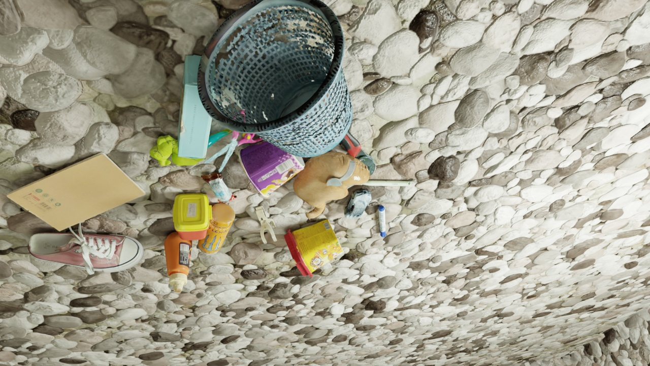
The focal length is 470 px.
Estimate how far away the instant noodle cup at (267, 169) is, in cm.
92.7
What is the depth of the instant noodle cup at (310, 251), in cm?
121.7
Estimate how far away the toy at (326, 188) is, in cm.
103.3
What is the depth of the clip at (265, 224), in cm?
115.7
